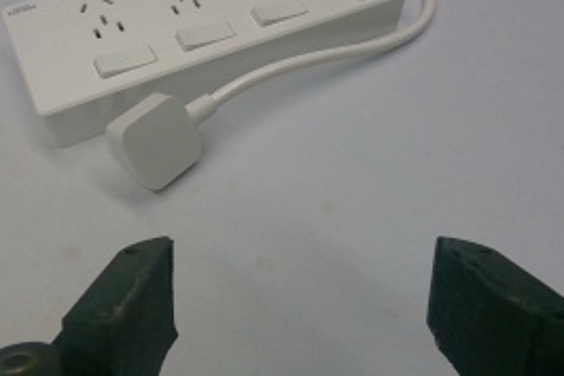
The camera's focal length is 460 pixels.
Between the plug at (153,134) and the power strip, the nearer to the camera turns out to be the plug.
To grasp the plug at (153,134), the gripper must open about 1.5 in.
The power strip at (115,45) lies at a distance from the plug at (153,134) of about 2.7 in.
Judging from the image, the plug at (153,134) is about 2.1 in long.
